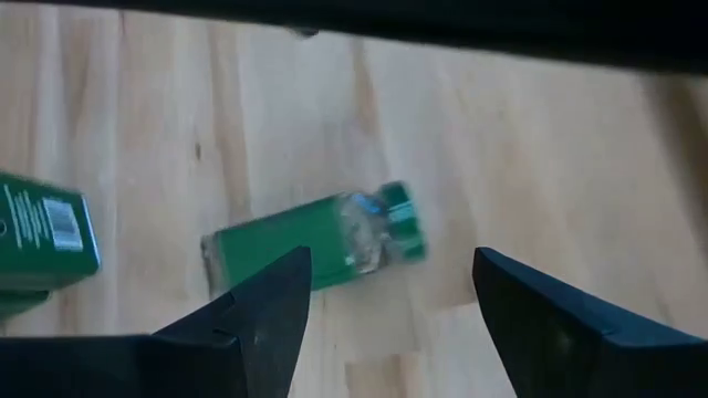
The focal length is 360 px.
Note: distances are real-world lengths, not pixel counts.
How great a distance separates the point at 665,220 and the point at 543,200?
0.07 meters

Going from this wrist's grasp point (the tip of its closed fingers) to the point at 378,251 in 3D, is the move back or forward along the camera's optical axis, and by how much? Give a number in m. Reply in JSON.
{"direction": "forward", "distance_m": 0.065}

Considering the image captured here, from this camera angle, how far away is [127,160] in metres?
0.24

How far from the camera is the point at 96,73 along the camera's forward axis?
25.3 cm

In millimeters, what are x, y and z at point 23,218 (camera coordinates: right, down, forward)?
(-173, 9, 183)

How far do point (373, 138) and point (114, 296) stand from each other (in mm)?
185

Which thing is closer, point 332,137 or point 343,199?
point 343,199

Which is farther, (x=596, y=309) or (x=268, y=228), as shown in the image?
(x=268, y=228)

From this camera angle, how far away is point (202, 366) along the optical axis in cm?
4.7

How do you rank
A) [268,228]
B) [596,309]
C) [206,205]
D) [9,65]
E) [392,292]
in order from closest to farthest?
1. [596,309]
2. [268,228]
3. [392,292]
4. [206,205]
5. [9,65]

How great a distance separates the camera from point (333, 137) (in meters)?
0.23

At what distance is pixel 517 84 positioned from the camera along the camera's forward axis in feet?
0.74

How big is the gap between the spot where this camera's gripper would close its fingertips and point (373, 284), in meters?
0.10

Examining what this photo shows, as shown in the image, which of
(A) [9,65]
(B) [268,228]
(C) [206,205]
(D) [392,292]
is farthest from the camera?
(A) [9,65]

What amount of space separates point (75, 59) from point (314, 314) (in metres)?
0.25

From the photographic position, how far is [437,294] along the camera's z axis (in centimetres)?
20.2

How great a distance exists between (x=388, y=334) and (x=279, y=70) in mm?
183

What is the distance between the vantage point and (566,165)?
213 millimetres

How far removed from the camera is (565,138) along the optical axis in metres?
0.22

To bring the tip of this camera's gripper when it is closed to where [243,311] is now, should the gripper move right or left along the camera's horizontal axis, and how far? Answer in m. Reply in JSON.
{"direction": "left", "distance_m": 0.032}

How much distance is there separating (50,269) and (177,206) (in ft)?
0.23

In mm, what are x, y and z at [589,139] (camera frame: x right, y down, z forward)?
(138, -37, 216)

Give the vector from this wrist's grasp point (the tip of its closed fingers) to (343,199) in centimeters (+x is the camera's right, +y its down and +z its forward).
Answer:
(-1.9, -1.9, 7.1)

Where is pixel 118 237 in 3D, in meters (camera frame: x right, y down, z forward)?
(-0.152, 0.023, 0.224)

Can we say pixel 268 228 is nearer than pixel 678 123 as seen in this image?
Yes

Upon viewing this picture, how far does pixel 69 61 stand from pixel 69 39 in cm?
1.9

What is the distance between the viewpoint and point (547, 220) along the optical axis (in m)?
0.21
